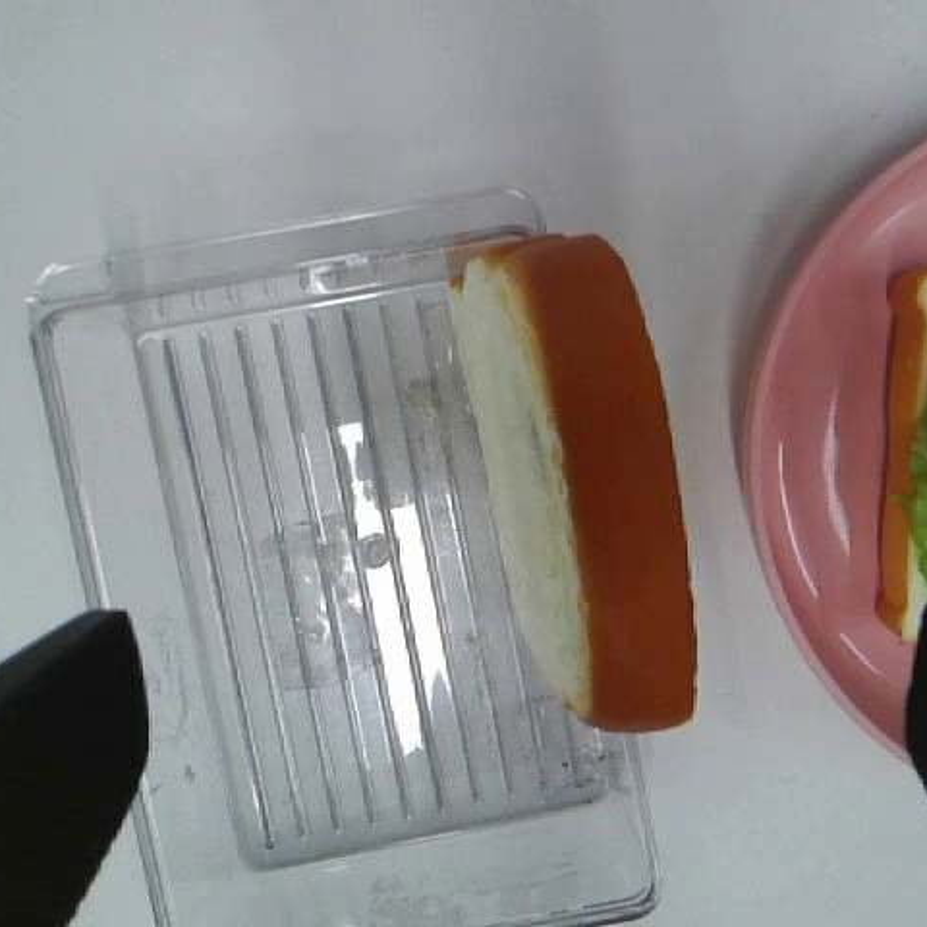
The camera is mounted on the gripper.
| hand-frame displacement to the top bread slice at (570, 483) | 8 mm to the right, 7 mm up, 41 mm forward |
